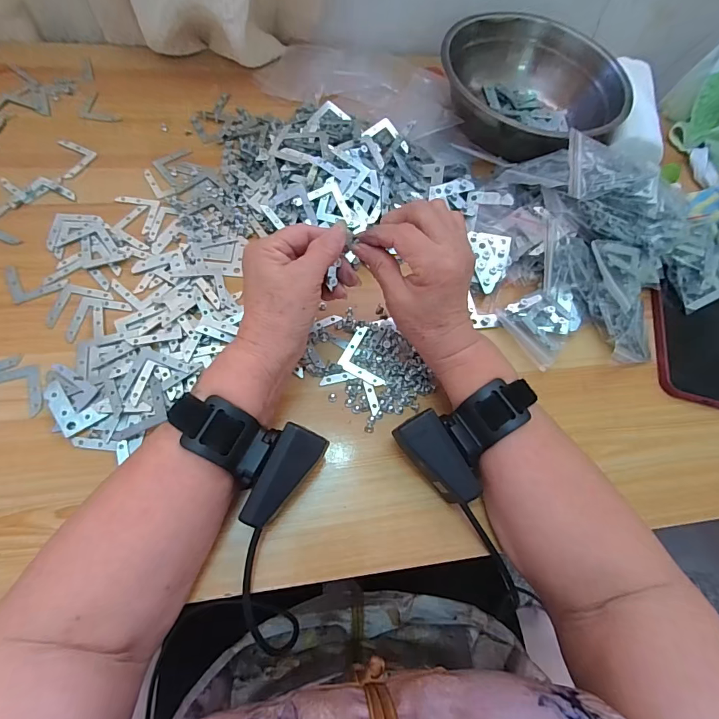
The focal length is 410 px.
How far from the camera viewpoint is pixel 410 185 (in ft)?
1.401

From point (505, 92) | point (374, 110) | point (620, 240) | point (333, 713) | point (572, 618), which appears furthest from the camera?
point (505, 92)

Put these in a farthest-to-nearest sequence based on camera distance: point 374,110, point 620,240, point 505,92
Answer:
point 505,92, point 374,110, point 620,240

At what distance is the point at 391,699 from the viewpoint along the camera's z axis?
0.645ft

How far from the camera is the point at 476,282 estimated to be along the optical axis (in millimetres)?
390

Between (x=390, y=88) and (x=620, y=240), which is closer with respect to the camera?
(x=620, y=240)

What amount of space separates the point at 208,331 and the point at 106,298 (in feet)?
0.322

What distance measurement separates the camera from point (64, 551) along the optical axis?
0.216 m

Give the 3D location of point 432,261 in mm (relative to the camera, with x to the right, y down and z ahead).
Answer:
(48, -64, 268)

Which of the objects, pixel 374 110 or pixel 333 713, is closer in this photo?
pixel 333 713

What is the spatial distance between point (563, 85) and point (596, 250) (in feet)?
0.925

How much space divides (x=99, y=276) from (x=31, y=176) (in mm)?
153

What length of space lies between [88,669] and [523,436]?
277 millimetres

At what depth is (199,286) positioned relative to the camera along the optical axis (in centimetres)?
36.3

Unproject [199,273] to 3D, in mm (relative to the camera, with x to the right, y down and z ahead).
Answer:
(-144, -78, 370)

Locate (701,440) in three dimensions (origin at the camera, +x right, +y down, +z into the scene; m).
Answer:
(0.303, 0.072, 0.363)

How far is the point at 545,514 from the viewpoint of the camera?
0.877ft

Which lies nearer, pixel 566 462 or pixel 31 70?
pixel 566 462

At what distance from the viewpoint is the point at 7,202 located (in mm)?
392

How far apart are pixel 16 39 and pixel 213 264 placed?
44.8cm

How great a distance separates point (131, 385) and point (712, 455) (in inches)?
19.52

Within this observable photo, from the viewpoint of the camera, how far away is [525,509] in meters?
0.274

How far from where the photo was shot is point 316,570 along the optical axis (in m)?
0.286
